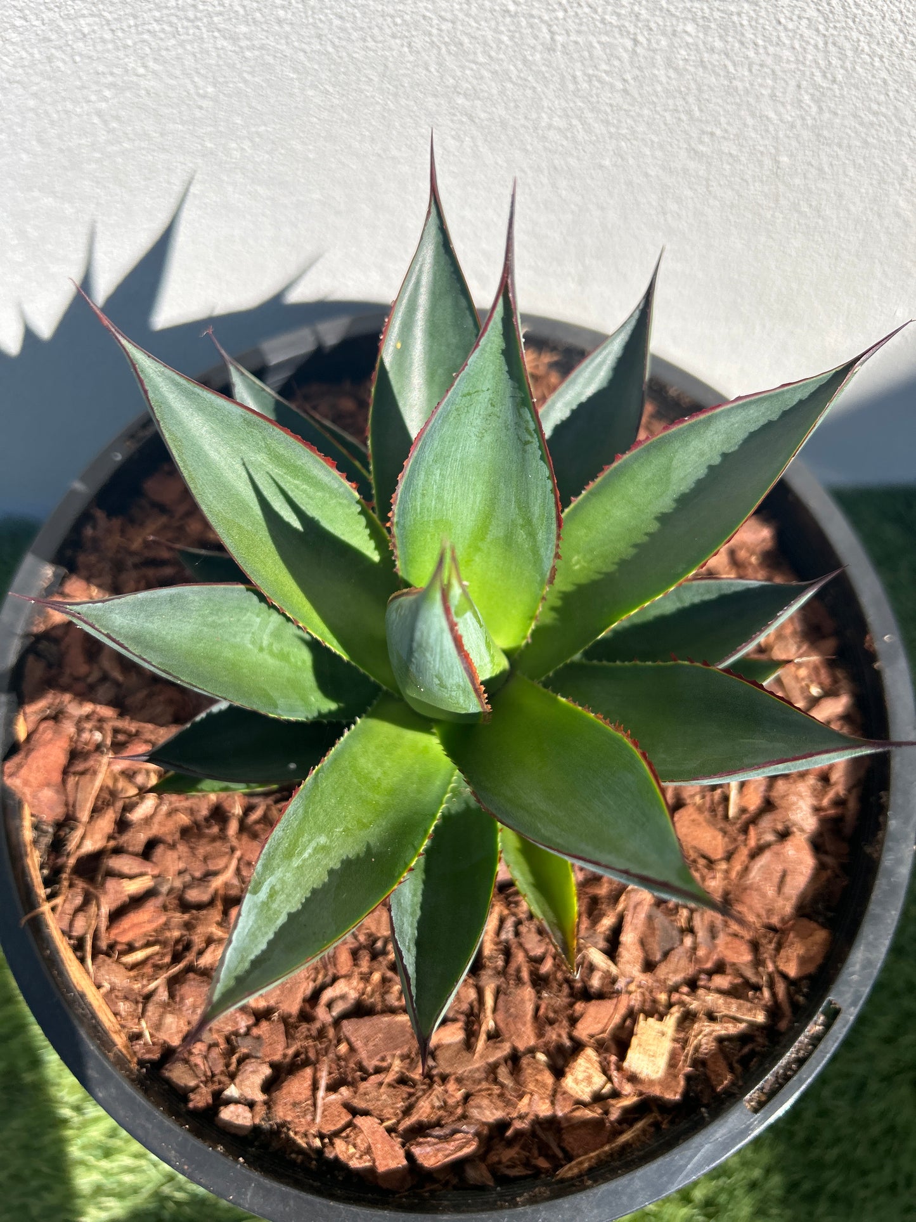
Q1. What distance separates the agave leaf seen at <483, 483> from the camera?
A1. 35 cm.

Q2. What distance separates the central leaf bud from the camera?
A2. 31 cm.

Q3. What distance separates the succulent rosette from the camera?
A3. 33 cm.

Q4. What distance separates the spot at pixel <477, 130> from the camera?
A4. 47 cm.

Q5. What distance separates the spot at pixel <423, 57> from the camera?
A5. 45 cm.

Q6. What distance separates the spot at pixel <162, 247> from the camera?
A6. 49 cm.

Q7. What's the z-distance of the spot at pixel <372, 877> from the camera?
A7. 33 cm.

